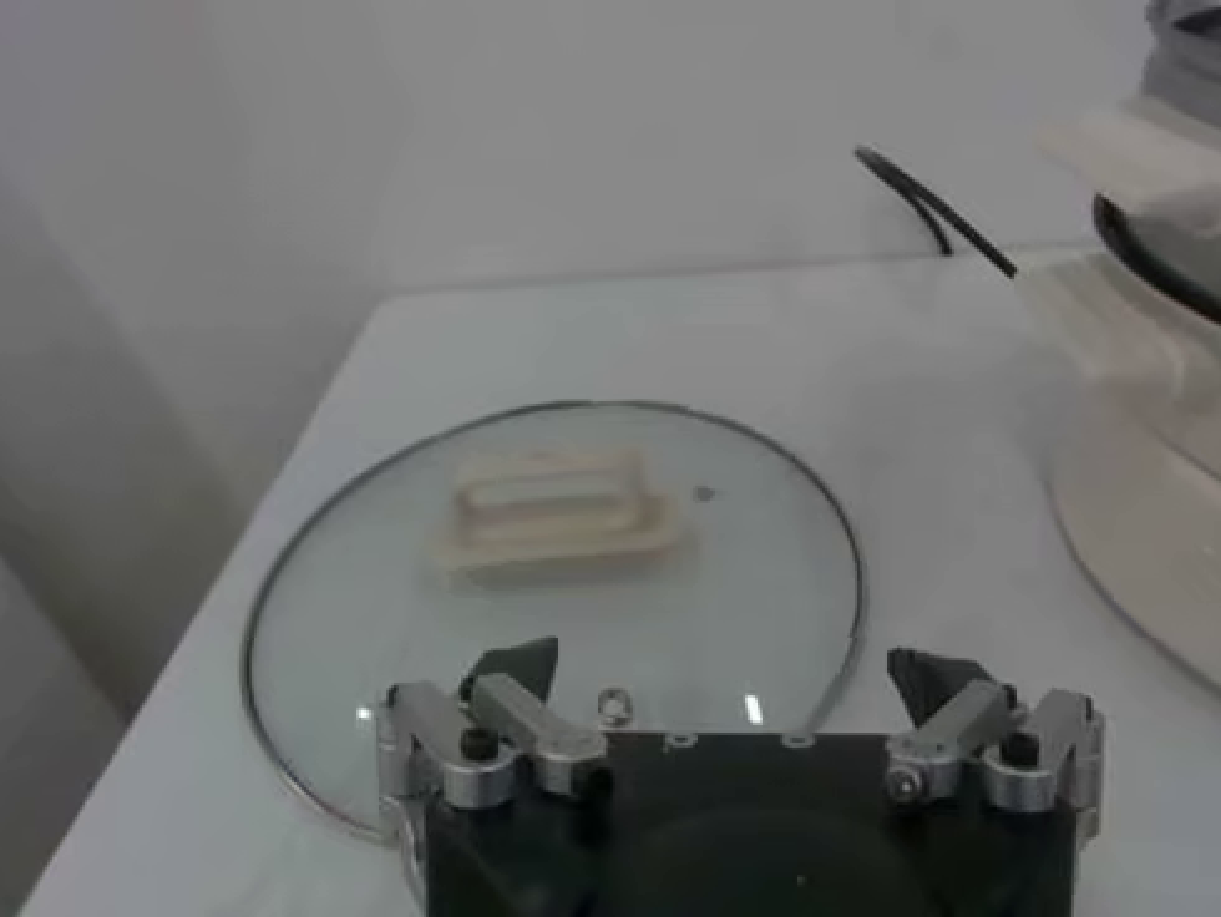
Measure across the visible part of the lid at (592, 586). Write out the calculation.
Actual size ≈ 28.4 cm
Opposite edges: (243, 672), (848, 524)
Size in the image = √((848 − 243)² + (672 − 524)²) = 623 px
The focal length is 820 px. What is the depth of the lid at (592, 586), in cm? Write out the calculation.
Distance from the camera = focal length × actual size ÷ size in the image = 820 × 28.4 ÷ 623 = 37.4 cm
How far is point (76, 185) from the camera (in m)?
0.582
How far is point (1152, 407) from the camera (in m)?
0.291
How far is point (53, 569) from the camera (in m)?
0.784
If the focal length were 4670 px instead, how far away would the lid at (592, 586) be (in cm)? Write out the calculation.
Distance from the camera = focal length × actual size ÷ size in the image = 4670 × 28.4 ÷ 623 = 212.9 cm
